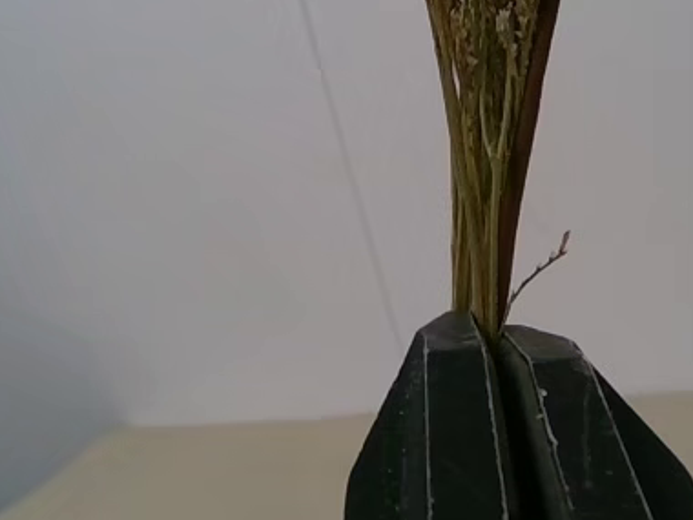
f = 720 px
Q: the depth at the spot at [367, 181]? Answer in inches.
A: Estimated at 25.6 in.
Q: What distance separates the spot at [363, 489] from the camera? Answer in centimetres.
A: I'd estimate 6.6 cm.
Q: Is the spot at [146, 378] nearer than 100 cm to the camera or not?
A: yes
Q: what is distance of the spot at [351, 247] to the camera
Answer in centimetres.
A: I'd estimate 67.6 cm.
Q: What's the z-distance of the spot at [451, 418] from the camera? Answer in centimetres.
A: Somewhere near 6.7 cm.
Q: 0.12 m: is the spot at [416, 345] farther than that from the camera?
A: no
